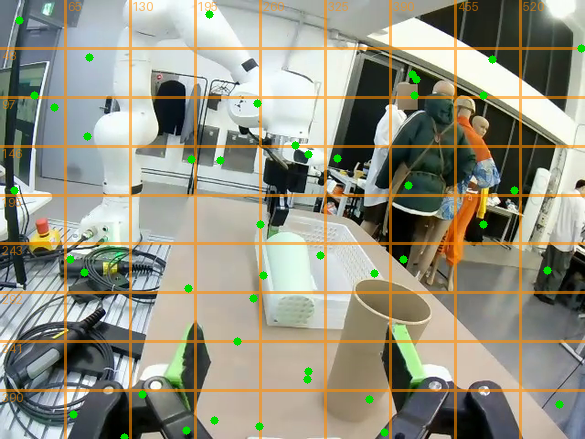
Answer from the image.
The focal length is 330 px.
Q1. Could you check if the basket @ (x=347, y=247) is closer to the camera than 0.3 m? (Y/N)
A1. N

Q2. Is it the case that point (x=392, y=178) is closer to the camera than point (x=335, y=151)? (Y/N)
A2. Y

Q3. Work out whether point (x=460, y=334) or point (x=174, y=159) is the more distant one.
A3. point (x=174, y=159)

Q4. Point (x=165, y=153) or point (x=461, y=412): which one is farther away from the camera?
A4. point (x=165, y=153)

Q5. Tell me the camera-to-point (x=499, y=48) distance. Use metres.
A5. approximately 3.85 m

